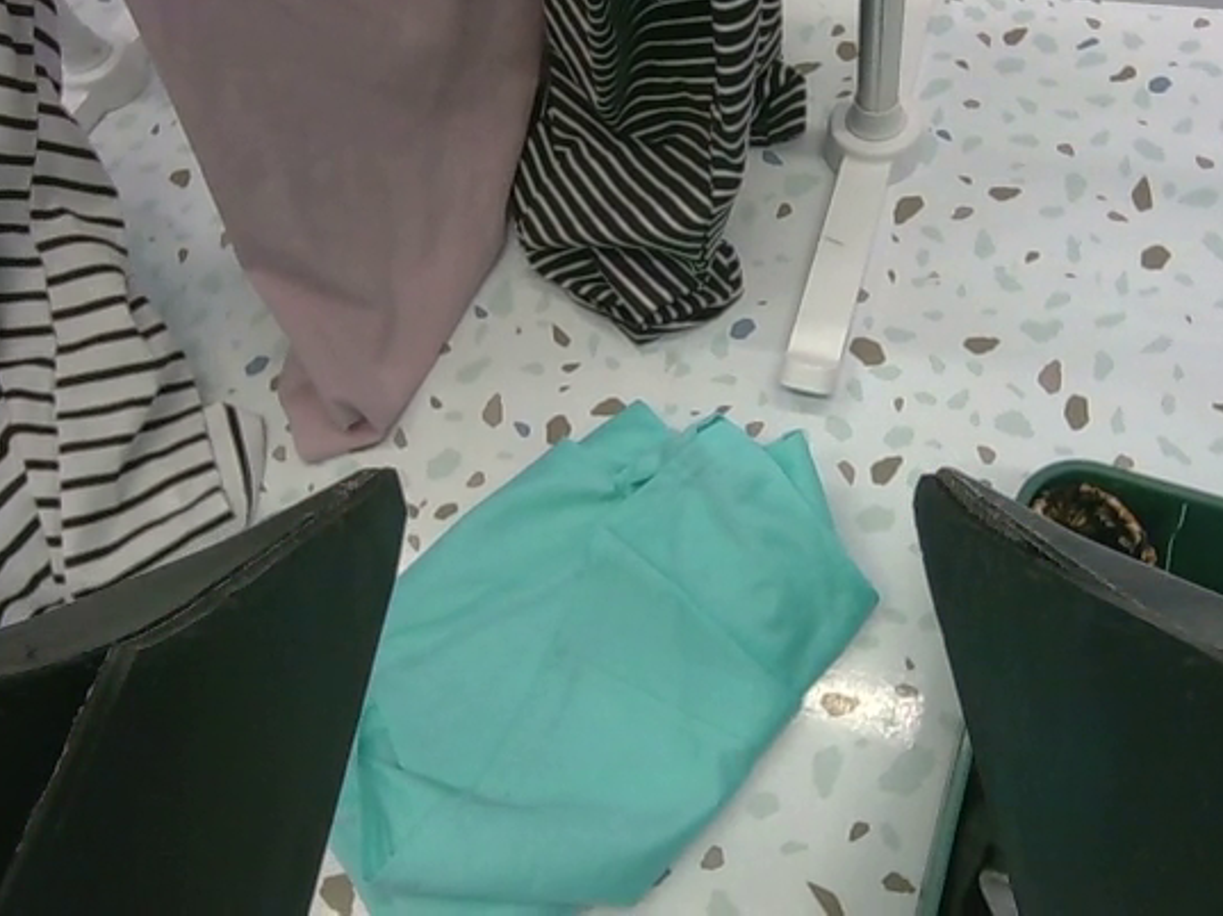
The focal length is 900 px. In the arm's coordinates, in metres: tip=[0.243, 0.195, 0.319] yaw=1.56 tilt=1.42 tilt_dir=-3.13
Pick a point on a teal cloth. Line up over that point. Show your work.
Teal cloth: pixel (611, 636)
Going straight down, the gripper lands at: (754, 758)
Gap right in the picture ≈ -0.065 m
Gap up in the picture ≈ 0.053 m
Picture right, in the arm's axes = (cos(yaw), sin(yaw)) = (cos(1.56), sin(1.56)) = (0.011, 1.000)
Picture up, in the arm's axes = (-sin(yaw), cos(yaw)) = (-1.000, 0.011)
Move = gap right · picture right + gap up · picture up = -0.065 · (0.011, 1.000) + 0.053 · (-1.000, 0.011) = (-0.054, -0.064) m
New position = tip + move = (0.243, 0.195) + (-0.054, -0.064) = (0.189, 0.131) m
Distance to move = √((-0.054)² + (-0.064)²) = 0.084 m
Lined up to begin with (within 0.02 m)? 0.084 ≥ 0.02, so no
